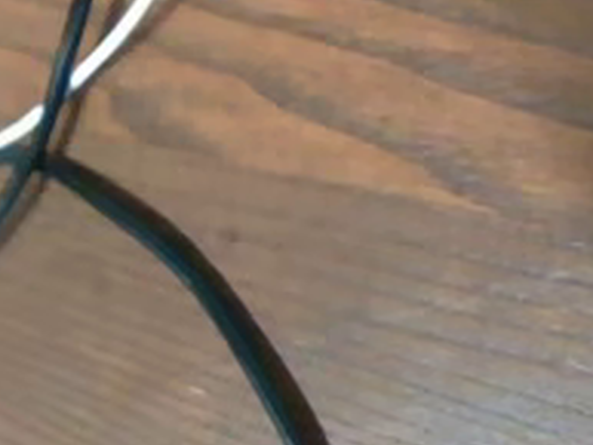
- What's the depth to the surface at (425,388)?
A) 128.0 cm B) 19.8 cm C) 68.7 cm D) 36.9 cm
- B
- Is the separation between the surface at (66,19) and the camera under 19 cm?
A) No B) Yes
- A
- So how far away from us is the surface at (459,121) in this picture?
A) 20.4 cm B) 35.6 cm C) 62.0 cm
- A
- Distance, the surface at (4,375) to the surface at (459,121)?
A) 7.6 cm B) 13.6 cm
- B
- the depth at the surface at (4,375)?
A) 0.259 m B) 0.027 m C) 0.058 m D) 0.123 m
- A
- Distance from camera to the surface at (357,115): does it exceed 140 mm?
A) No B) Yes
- B
